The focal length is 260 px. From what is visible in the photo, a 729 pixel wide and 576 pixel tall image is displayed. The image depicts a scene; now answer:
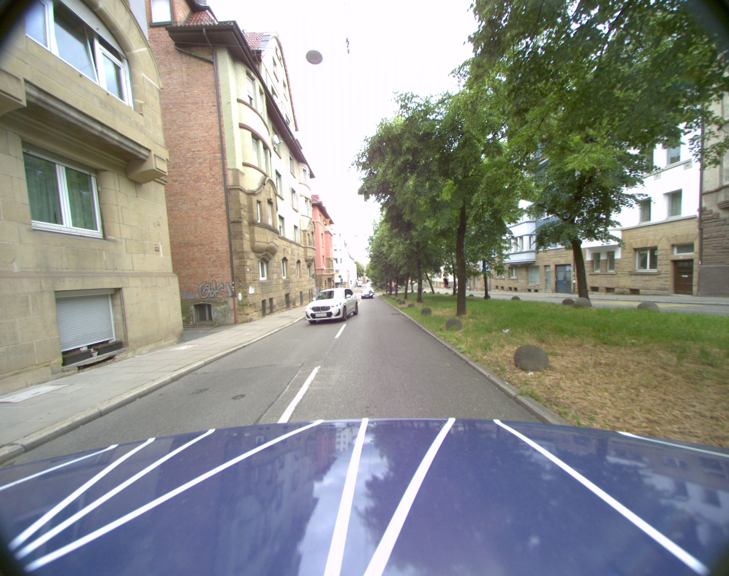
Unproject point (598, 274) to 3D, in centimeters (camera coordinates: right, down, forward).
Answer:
(1871, -133, 2056)

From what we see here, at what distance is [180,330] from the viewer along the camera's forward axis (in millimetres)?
8628

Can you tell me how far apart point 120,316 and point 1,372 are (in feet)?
7.63

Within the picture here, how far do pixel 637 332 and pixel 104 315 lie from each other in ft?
41.4

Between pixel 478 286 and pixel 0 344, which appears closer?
pixel 0 344

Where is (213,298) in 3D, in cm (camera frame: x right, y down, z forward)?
(-803, 41, 1352)

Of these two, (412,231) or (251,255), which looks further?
(251,255)

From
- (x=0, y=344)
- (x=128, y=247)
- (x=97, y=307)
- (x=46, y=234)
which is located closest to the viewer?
(x=0, y=344)

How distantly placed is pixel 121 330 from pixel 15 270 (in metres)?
2.36

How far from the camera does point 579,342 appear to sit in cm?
539

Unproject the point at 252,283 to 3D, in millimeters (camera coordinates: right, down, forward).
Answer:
(-6266, -434, 14145)

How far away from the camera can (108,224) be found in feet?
21.5

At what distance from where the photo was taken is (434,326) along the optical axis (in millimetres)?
9637

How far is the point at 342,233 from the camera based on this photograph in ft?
210

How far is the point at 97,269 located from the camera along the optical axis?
6199 mm

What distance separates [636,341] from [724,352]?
106 cm

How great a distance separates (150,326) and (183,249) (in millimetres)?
7393

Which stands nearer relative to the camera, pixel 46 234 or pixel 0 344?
pixel 0 344

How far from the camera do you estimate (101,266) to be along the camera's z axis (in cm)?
628

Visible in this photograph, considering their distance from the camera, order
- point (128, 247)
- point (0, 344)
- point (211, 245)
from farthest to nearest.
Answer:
point (211, 245), point (128, 247), point (0, 344)

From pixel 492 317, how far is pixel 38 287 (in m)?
11.9

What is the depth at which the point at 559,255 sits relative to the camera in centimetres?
2465

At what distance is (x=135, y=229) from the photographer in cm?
727
